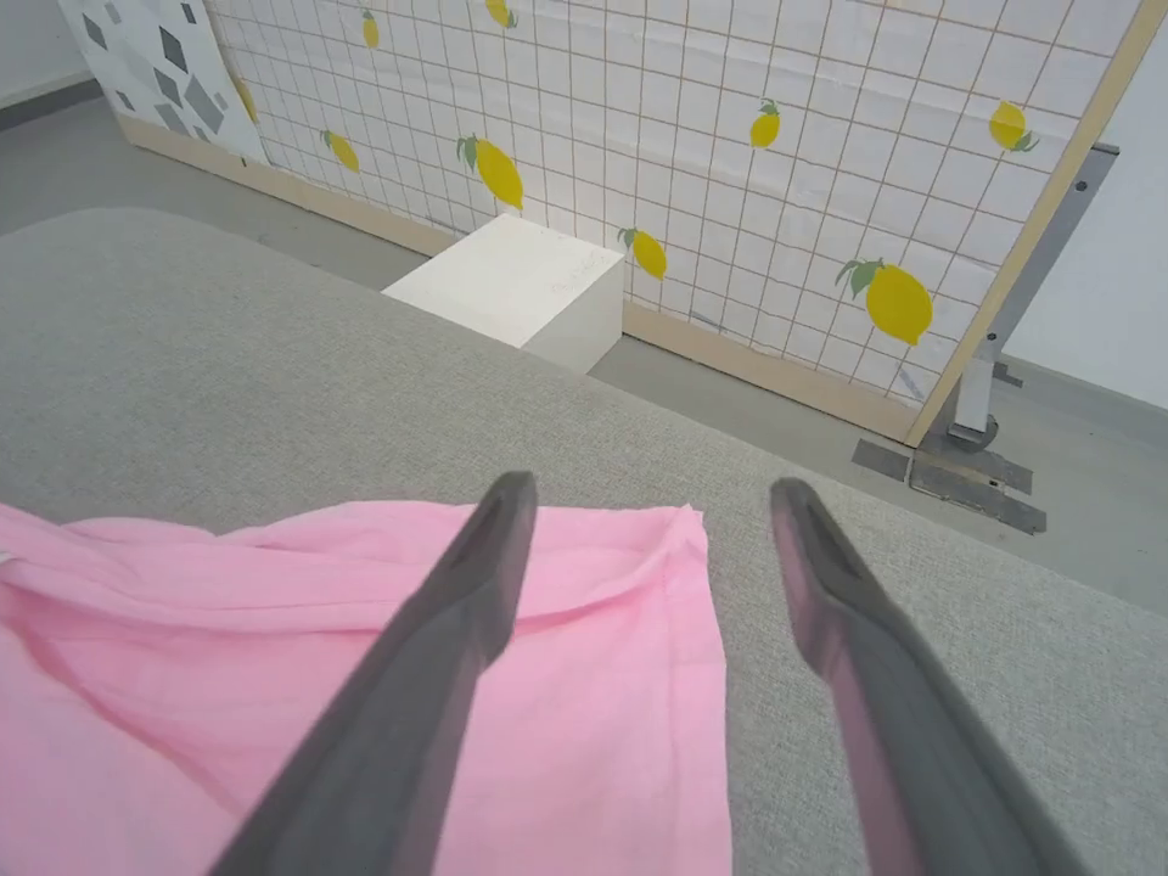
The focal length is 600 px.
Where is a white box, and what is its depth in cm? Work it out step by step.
Pixel: (516, 286)
Edges: (445, 249), (622, 322)
Size in pixels = sqrt((622 - 445)**2 + (322 - 249)**2) = 191 px
Physical size ~ 27.2 cm
Depth = focal length * physical size / size in pixels = 600 * 27.2 / 191 = 85.4 cm
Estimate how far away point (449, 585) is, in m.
0.081
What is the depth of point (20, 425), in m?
0.295
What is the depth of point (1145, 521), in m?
0.732
